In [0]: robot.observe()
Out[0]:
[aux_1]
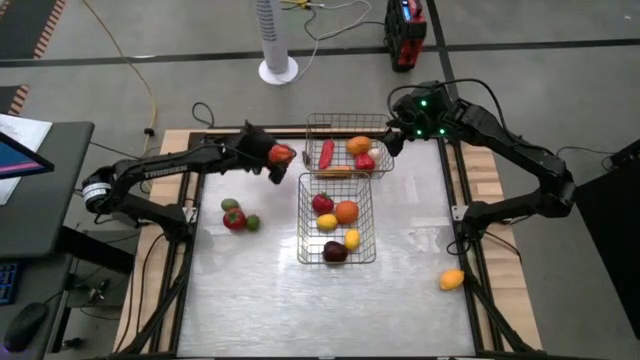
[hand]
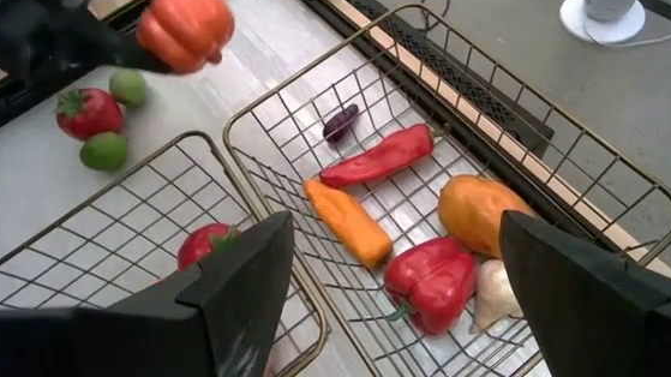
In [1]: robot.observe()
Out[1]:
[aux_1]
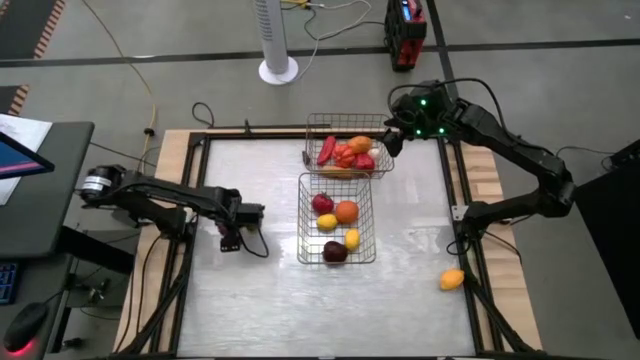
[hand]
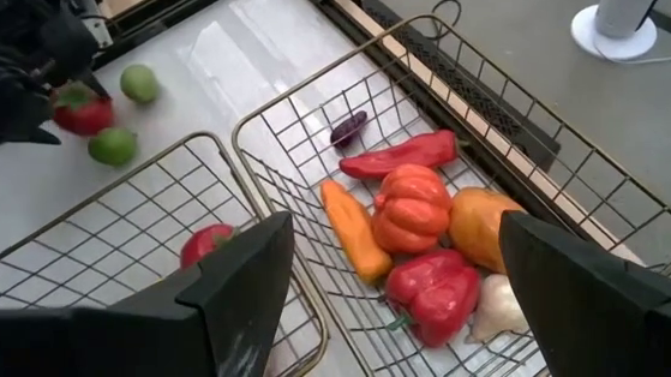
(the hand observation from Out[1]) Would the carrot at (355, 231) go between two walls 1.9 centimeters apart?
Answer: no
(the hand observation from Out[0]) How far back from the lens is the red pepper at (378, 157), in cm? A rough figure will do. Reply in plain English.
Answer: Looks like 41 centimeters.
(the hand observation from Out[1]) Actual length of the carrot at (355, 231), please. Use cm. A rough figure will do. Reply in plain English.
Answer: Maybe 11 centimeters.
